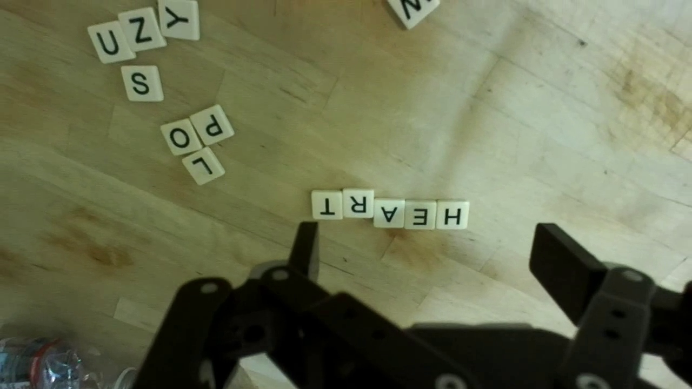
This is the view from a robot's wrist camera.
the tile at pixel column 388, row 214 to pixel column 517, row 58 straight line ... 11.0 cm
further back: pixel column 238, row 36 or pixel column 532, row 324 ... pixel column 532, row 324
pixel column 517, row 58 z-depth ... 20.1 cm
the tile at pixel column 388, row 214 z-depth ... 24.3 cm
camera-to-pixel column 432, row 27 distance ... 19.7 cm
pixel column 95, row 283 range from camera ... 28.5 cm
